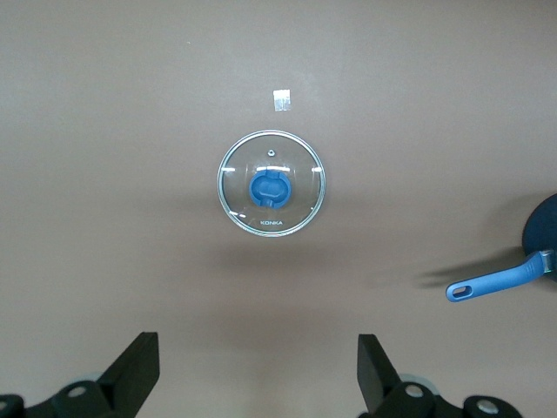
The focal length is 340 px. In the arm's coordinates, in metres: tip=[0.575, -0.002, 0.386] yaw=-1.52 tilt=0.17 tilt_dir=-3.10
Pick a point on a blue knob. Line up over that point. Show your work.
Blue knob: at (270, 185)
Where the gripper would land: (274, 197)
Offset right in the image ≈ -0.006 m
Offset up in the image ≈ 0.017 m
Image right, in the arm's axes = (cos(yaw), sin(yaw)) = (cos(-1.52), sin(-1.52)) = (0.051, -0.999)
Image up, in the arm's axes = (-sin(yaw), cos(yaw)) = (0.999, 0.051)
Move = offset right × image right + offset up × image up = -0.006 × (0.051, -0.999) + 0.017 × (0.999, 0.051) = (0.017, 0.007) m
Goal = tip + move = (0.575, -0.002) + (0.017, 0.007) = (0.592, 0.005) m
Length of the move = √(0.017² + 0.007²) = 0.018 m
Lined up to begin with (within 0.02 m)? 0.018 < 0.02, so yes
